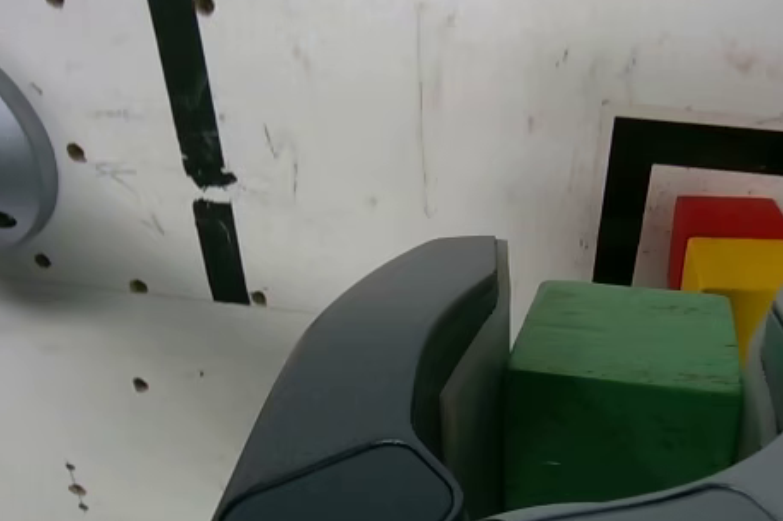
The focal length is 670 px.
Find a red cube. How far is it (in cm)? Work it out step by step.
Location: (741, 217)
Edges: (670, 246), (776, 202)
Span in pixels = sqrt((776 - 670)^2 + (246 - 202)^2) = 115 px
Real span ≈ 4.6 cm
Distance = focal length * real span / span in pixels = 670 * 4.6 / 115 = 26.8 cm
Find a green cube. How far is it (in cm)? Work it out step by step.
Location: (653, 426)
Edges: (506, 395), (741, 395)
Span in pixels = 741 - 506 = 235 px
Real span ≈ 3.8 cm
Distance = focal length * real span / span in pixels = 670 * 3.8 / 235 = 10.8 cm
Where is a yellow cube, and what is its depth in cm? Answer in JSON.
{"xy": [749, 272], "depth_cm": 22.4}
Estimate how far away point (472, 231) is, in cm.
30.4
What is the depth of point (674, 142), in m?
0.271
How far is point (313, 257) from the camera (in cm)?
32.1
